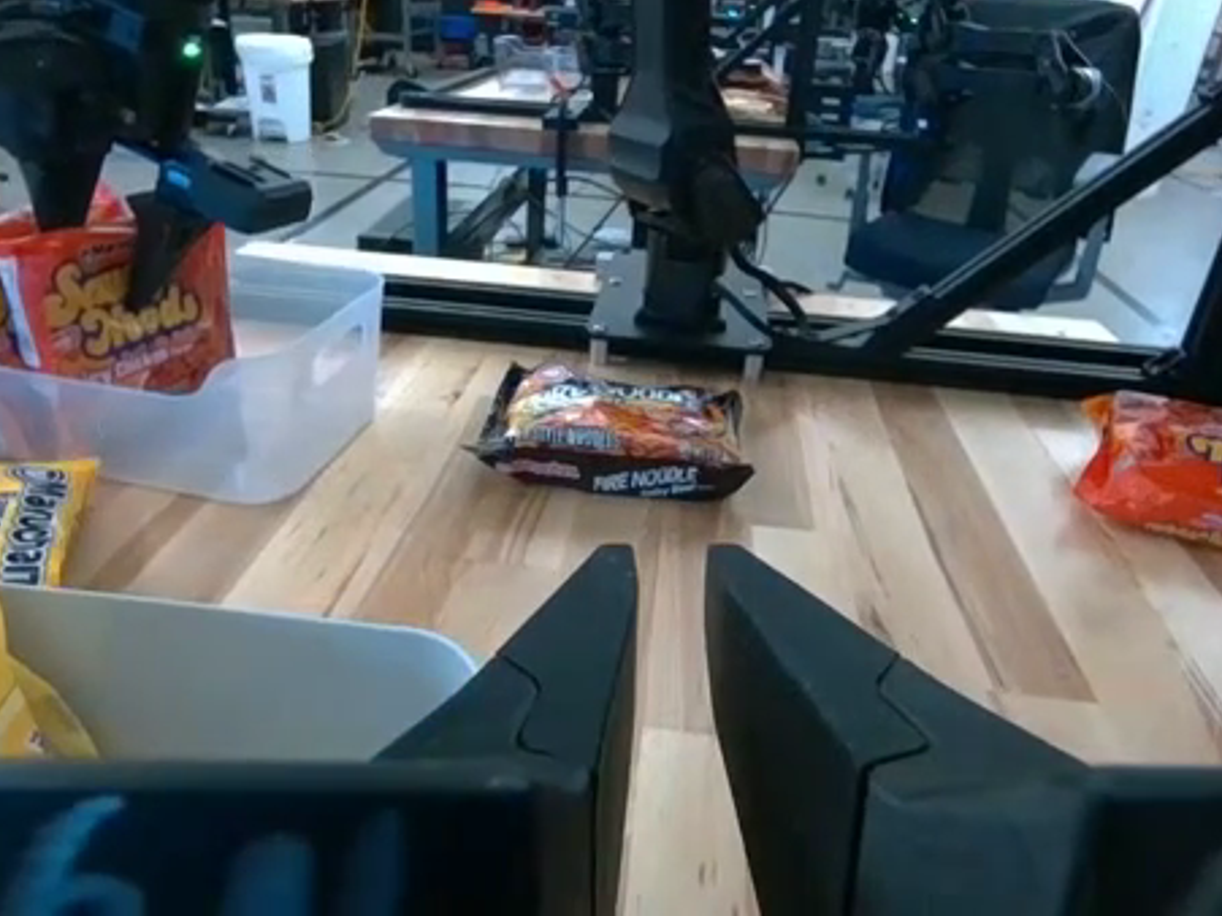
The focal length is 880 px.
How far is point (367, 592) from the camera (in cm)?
37.7
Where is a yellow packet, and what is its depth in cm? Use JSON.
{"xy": [6, 508], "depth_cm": 35.6}
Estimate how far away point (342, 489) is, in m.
0.451
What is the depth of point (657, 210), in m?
0.578
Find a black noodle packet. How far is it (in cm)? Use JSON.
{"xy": [583, 432], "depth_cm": 45.1}
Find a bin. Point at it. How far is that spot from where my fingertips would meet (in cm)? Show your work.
Where the fingertips would meet: pixel (680, 589), depth ≈ 11.0 cm
Bin: pixel (277, 52), depth ≈ 524.8 cm
Forward = object depth - fingertip depth = 524.8 - 11.0 = 513.8 cm
Right of the fingertips ≈ -194.4 cm
Down from the fingertips ≈ -232.2 cm
Straight-line distance = sqrt(forward^2 + right^2 + down^2) = sqrt(513.8^2 + (-194.4)^2 + (-232.2)^2) = 596.4 cm
